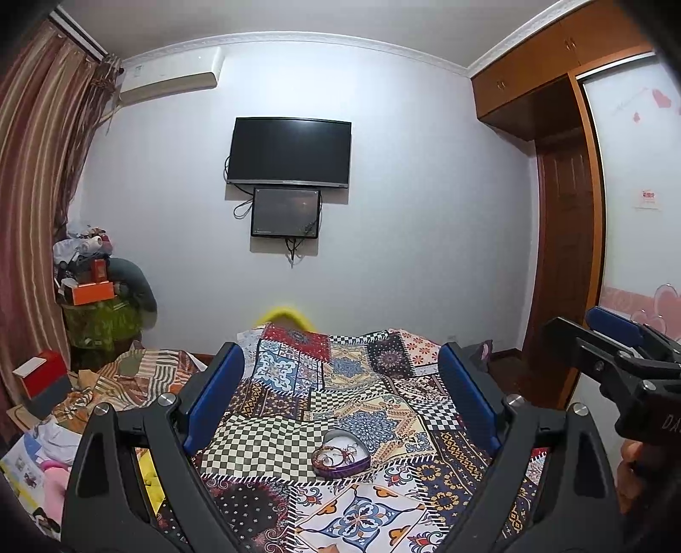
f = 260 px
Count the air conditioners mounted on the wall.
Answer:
There is one air conditioner on the wall.
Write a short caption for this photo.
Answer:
Robot grippers reaching over a bed in a cluttered bedroom
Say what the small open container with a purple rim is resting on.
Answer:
The patterned patchwork cover
Compare the depth of point x=308, y=125 and the patchwork bedspread located at x=361, y=396. Which is farther? Tell me briefly.
Answer:
Looks like point x=308, y=125.
